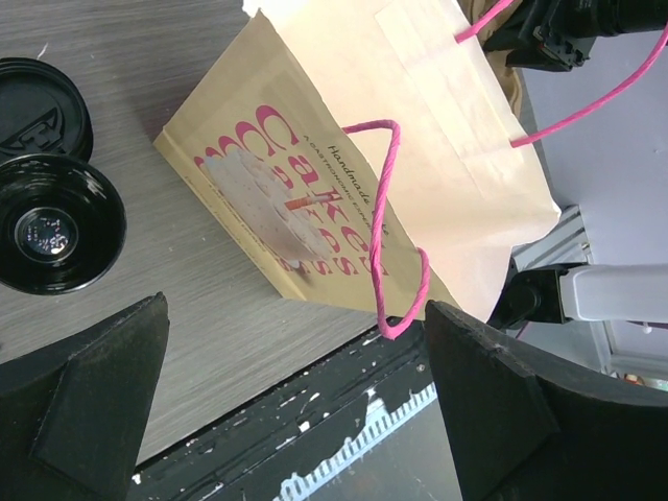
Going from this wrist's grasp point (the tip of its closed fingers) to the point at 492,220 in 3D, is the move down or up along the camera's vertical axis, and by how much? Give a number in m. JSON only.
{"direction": "up", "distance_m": 0.039}

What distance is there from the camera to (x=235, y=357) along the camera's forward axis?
0.459 meters

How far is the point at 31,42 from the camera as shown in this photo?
371 mm

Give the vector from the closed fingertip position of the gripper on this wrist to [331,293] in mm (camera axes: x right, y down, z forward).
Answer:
(10, 18, 240)

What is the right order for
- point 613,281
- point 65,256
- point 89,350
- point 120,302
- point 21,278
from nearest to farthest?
point 89,350 → point 21,278 → point 65,256 → point 120,302 → point 613,281

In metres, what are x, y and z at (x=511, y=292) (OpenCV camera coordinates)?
(0.215, 0.051, 0.561)

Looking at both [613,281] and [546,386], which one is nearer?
[546,386]

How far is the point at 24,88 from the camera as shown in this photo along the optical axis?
32.9 centimetres

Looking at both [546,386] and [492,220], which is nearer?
[546,386]

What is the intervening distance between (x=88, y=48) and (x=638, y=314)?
58.7 centimetres

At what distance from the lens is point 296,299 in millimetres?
468

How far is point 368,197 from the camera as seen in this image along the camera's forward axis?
0.247m

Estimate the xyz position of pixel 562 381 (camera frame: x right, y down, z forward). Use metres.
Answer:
(0.040, 0.023, 0.081)

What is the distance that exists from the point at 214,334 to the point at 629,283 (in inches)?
16.52

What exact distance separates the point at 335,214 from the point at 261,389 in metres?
0.263

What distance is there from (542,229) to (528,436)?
23.9 centimetres

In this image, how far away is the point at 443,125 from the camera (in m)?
0.312

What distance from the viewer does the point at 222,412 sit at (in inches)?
17.65

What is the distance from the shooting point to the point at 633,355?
829 mm

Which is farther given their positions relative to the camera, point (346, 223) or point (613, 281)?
point (613, 281)

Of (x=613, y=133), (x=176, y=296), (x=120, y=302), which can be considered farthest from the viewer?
(x=613, y=133)

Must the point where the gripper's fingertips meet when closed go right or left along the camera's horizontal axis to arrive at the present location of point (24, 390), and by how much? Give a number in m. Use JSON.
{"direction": "left", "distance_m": 0.038}

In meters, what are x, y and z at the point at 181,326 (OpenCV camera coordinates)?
(-0.150, 0.074, 0.430)

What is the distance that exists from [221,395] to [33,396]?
0.403 metres

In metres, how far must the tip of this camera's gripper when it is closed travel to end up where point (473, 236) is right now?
0.185

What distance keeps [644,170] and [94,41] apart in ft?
2.507

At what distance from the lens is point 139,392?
11.9cm
